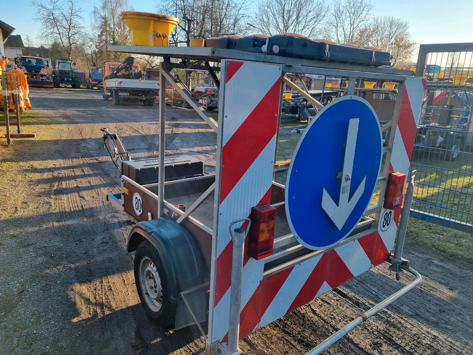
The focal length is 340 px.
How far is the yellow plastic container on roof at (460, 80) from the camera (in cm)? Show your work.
Opposite edges: (450, 76), (470, 76)
Physical size ≈ 29.1 cm
Apparent size = 470 − 450 = 20 px
Distance = focal length × physical size ÷ apparent size = 340 × 29.1 ÷ 20 = 494.7 cm
